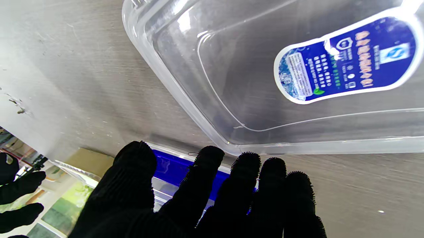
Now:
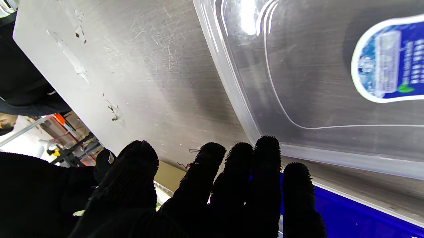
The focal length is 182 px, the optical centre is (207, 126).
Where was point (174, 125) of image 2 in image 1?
[81, 117]
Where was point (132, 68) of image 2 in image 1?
[24, 69]
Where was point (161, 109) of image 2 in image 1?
[65, 104]
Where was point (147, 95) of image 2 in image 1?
[48, 92]
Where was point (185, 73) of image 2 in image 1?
[73, 79]
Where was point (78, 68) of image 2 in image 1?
out of view
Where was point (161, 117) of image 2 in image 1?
[68, 110]
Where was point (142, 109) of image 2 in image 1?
[47, 103]
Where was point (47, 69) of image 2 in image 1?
out of view
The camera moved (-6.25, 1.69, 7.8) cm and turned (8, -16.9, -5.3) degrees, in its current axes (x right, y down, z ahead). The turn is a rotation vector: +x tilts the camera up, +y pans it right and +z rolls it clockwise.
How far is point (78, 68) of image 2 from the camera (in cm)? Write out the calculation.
In image 1: out of view, so can't triangulate
Estimated depth: about 37.6 cm
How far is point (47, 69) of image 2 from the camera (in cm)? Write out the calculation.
In image 1: out of view, so can't triangulate
Estimated depth: about 57.4 cm
